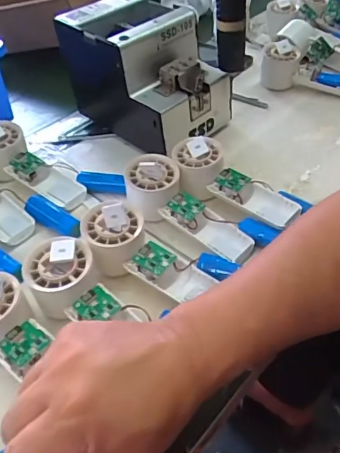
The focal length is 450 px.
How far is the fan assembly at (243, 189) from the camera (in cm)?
50.2
